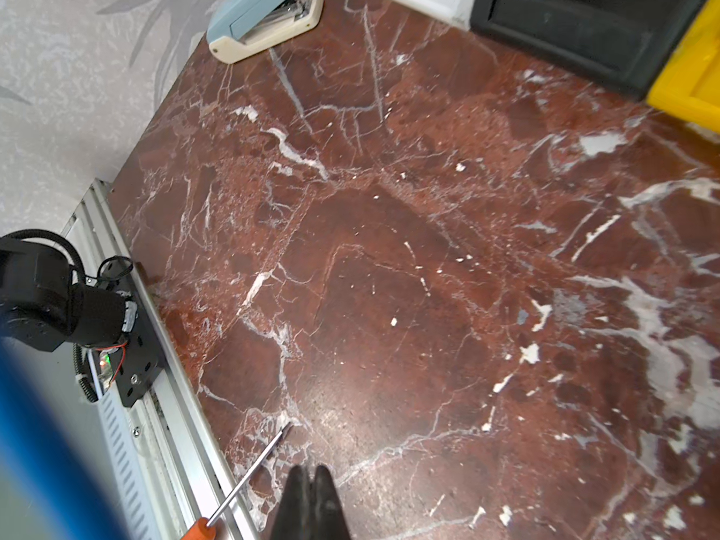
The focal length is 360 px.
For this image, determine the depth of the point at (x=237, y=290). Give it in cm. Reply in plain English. The z-distance from the camera to the point at (x=237, y=290) is 34.3cm.
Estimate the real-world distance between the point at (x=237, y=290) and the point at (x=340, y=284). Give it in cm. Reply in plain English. The distance from the point at (x=237, y=290) to the point at (x=340, y=284) is 11.6cm.
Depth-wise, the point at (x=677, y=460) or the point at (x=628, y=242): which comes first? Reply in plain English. Of the point at (x=677, y=460) and the point at (x=628, y=242), nearest the camera position is the point at (x=677, y=460).
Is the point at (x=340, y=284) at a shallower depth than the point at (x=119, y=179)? yes
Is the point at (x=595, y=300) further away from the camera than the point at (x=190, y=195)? no
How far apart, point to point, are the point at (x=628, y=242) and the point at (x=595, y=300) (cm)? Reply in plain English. The Euclidean distance from the point at (x=628, y=242) to the point at (x=595, y=300) measures 3.4cm.
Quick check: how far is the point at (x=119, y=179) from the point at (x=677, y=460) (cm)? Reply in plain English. The distance from the point at (x=119, y=179) to the point at (x=677, y=460) is 66.9cm.
